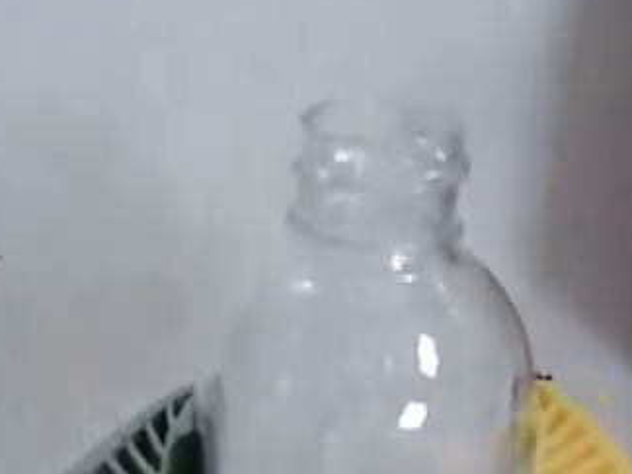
What's the depth to point column 270, row 6 (inches)? -> Roughly 9.2 inches.
distance camera point column 41, row 361
In inches, please. -> Estimated at 8.2 inches.
What depth would a depth sensor at the camera report for point column 539, row 322 (inches)? -> The depth is 8.1 inches.
Find the real distance, not the image one, between point column 153, row 49 and point column 270, row 6. In inches, please. -> They're about 1.3 inches apart.
Please tell me the depth of point column 67, row 416 as seen from the camera. In inches, please. -> Point column 67, row 416 sits about 8.0 inches away.
